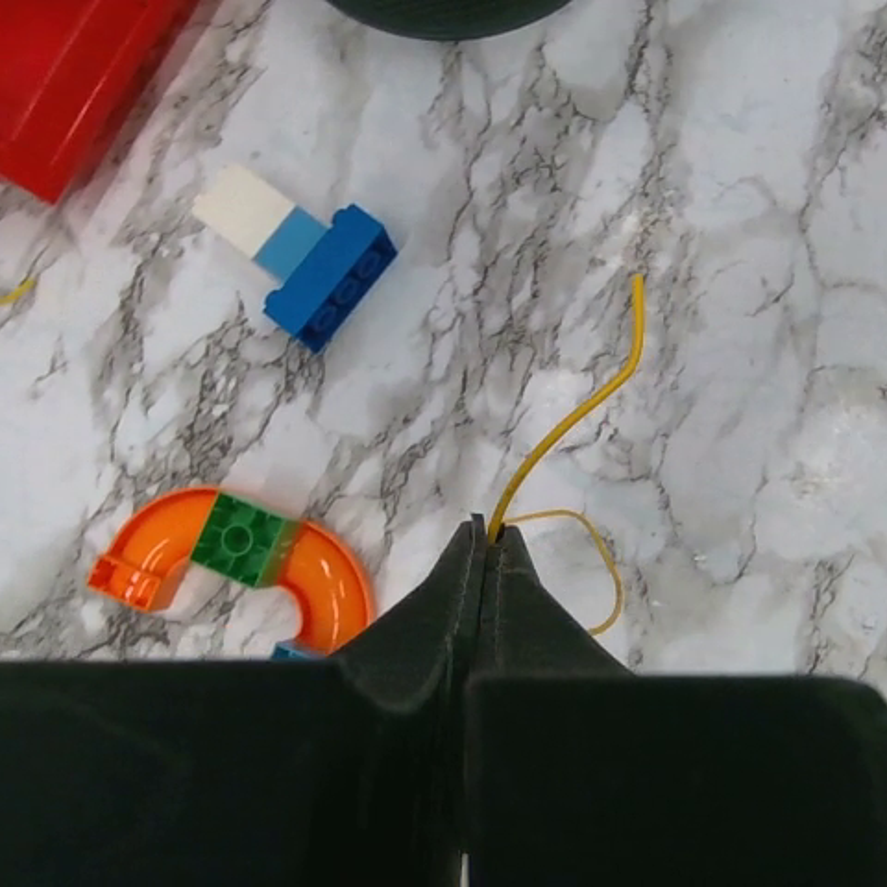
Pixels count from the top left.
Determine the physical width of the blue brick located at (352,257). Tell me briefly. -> Somewhere near 3.2 cm.
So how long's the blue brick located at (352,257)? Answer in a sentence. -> I'd say 6.3 cm.
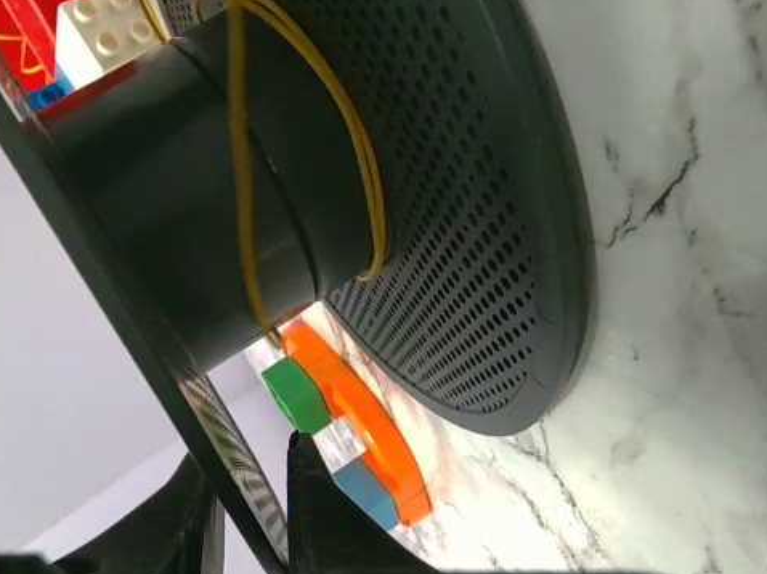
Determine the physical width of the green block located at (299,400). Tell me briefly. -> Somewhere near 2.1 cm.
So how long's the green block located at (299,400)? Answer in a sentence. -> I'd say 4.3 cm.
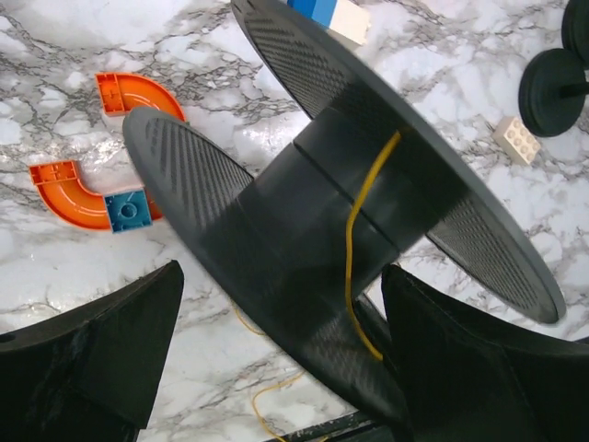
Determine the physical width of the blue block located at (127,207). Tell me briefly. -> Somewhere near 3.1 cm.
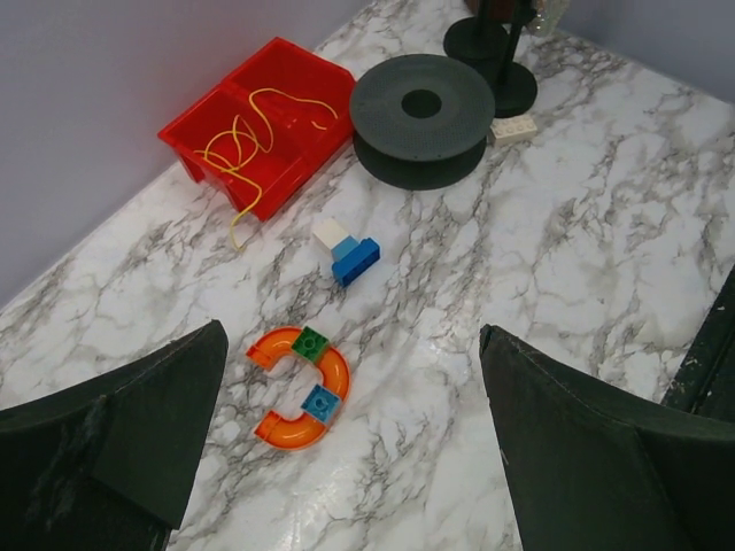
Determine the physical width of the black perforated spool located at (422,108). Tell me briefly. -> Somewhere near 18.4 cm.
